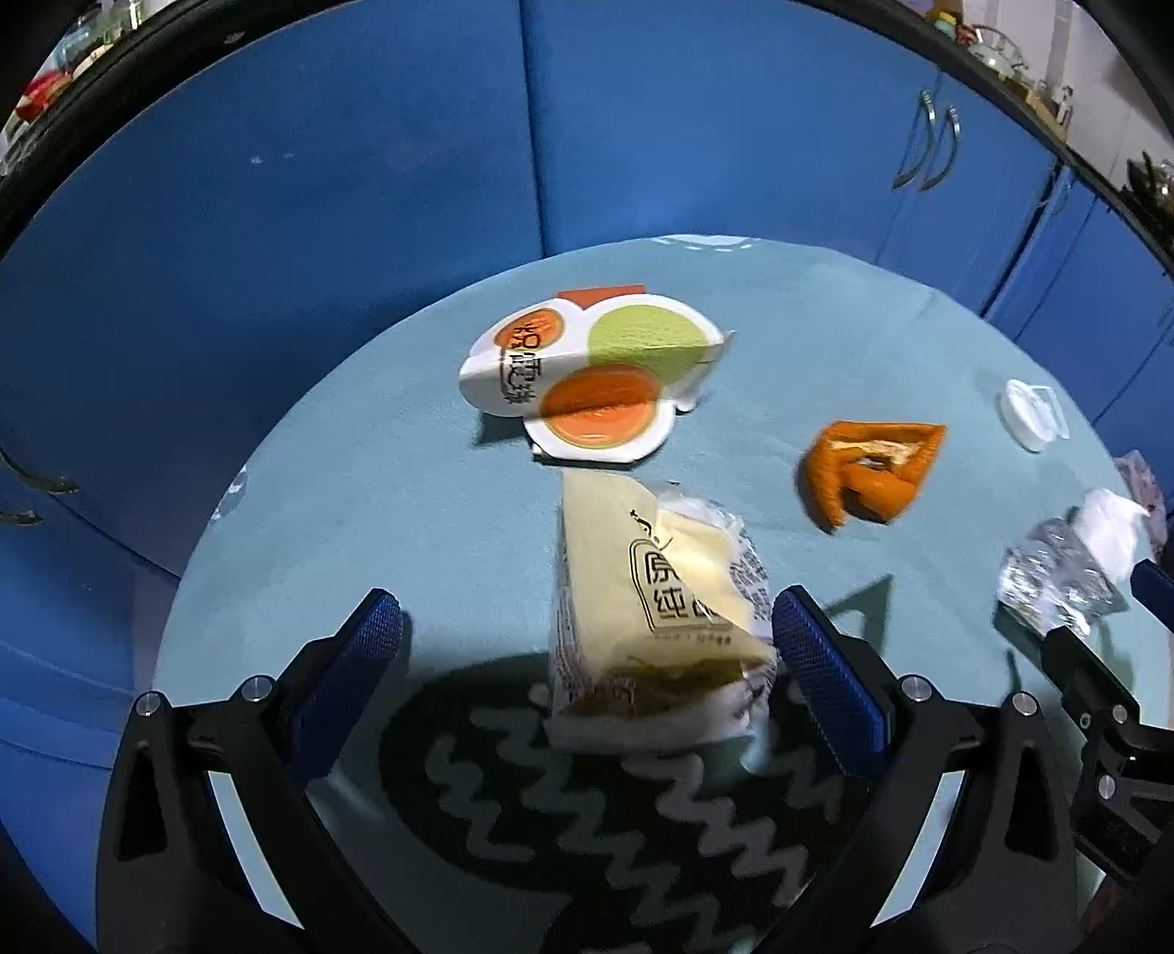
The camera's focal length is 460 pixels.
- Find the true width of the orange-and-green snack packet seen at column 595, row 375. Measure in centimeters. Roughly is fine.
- approx. 6 cm
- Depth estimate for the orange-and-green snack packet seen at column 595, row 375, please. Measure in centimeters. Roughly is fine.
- approx. 13 cm
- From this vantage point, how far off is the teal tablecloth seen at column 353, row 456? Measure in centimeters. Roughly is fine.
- approx. 15 cm
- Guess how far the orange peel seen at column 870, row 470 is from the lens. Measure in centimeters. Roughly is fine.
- approx. 13 cm
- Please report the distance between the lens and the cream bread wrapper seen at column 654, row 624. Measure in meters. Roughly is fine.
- approx. 0.09 m
